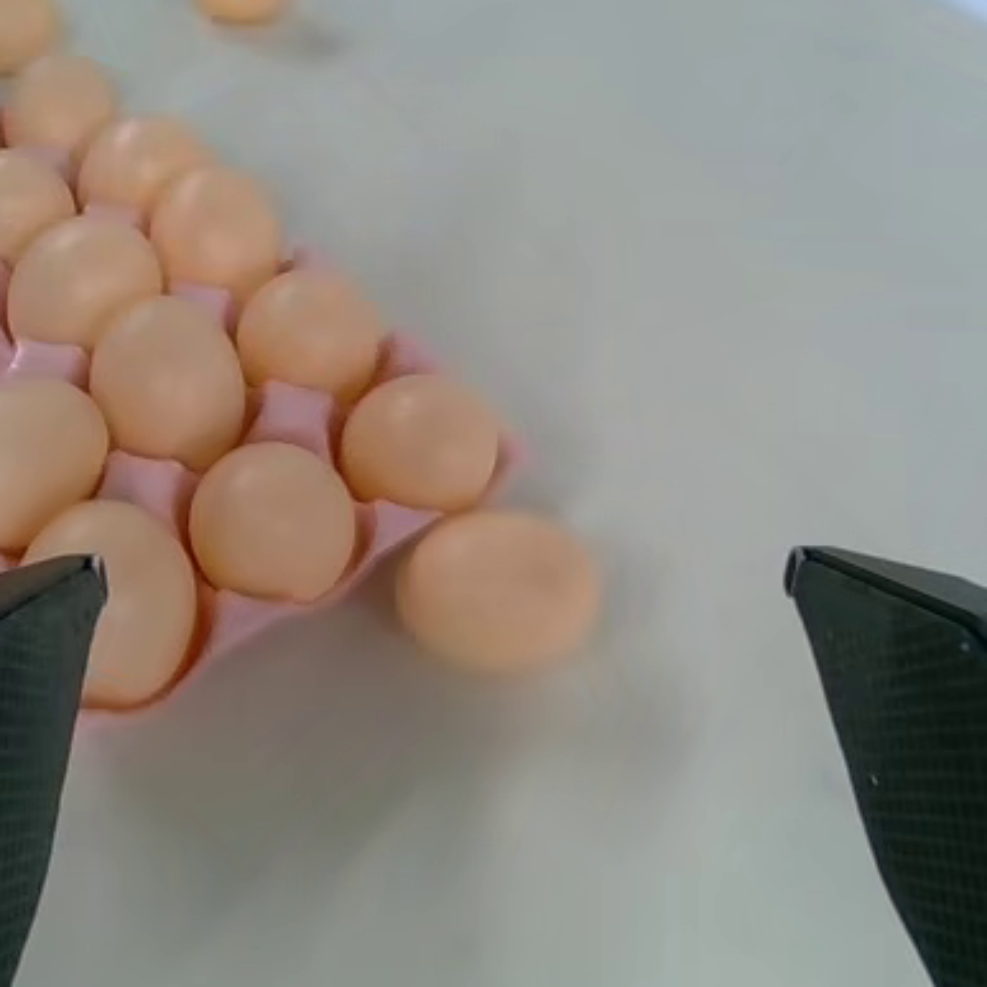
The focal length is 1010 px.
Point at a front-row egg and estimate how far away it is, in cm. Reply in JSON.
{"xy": [151, 605], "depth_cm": 22.1}
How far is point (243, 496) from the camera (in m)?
0.24
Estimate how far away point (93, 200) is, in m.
0.32
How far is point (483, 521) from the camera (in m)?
0.25
